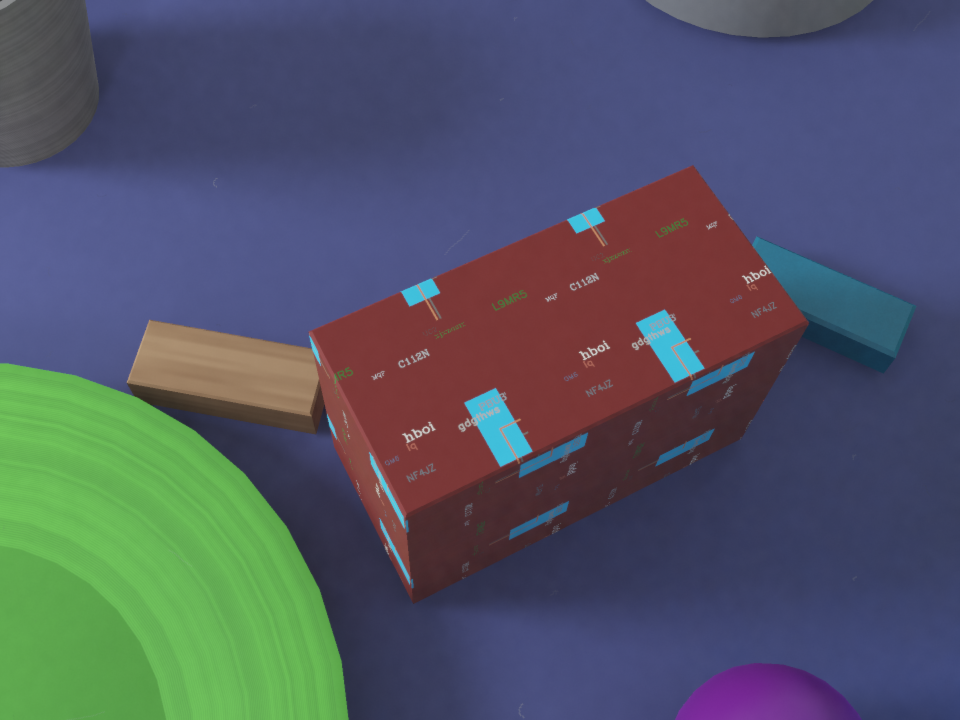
How far from the camera would you say the block at (228, 377) is (cm)?
Answer:
37.9
Can you tell how far the box at (552, 377) is from the camera (cm)?
Answer:
30.8
How far from the camera would you say the spot at (634, 490) is (cm)?
Answer:
37.9
Determine whether the spot at (727, 421) is positioned at a distance of less than 70 centimeters from the camera. (Y/N)
Answer:
Y
Can you tell how far the spot at (127, 660) is from the camera (cm)?
Answer:
34.9
